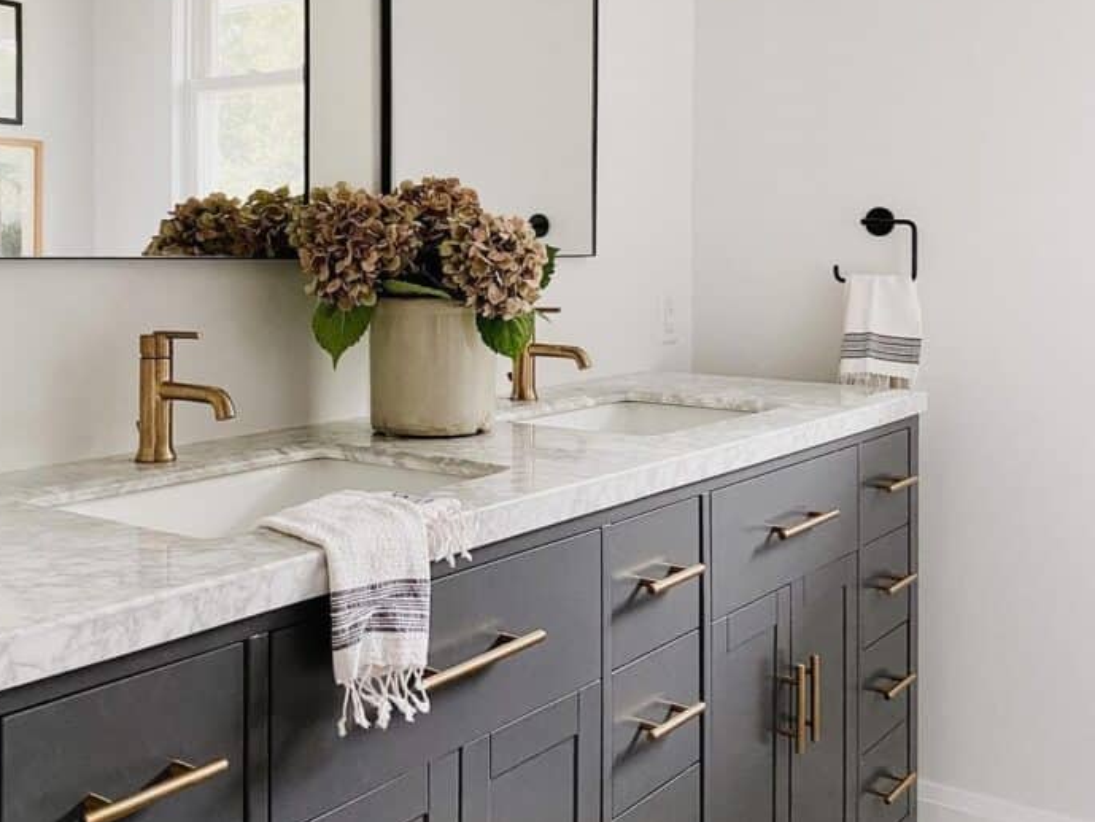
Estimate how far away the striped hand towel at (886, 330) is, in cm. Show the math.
Edges: (881, 274), (881, 384)
Actual span: about 21.8 cm
Span in pixels = 384 - 274 = 110 px
Focal length: about 1290 px
Distance = focal length * actual span / span in pixels = 1290 * 21.8 / 110 = 255.7 cm
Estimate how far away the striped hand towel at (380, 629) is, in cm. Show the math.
Edges: (366, 492), (366, 729)
Actual span: about 21.7 cm
Span in pixels = 729 - 492 = 237 px
Distance = focal length * actual span / span in pixels = 1290 * 21.7 / 237 = 118.1 cm
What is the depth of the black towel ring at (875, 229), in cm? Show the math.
Edges: (832, 268), (918, 268)
Actual span: about 17.7 cm
Span in pixels = 918 - 832 = 86 px
Distance = focal length * actual span / span in pixels = 1290 * 17.7 / 86 = 265.5 cm
